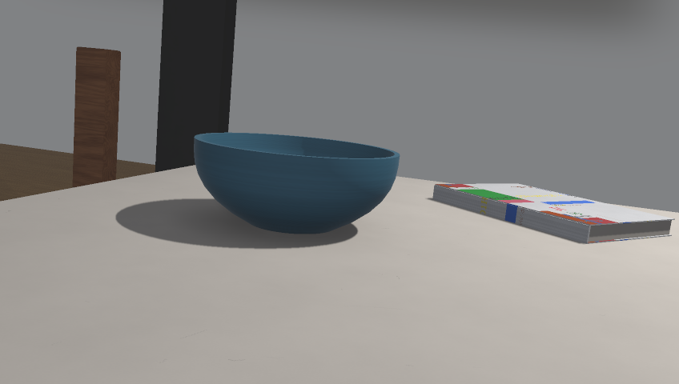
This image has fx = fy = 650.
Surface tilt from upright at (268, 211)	43°
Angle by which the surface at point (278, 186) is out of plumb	17°
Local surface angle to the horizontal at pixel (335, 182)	80°
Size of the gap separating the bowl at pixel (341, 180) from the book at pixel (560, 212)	0.147 m
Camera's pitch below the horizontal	9°
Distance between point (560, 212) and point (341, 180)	0.257 m
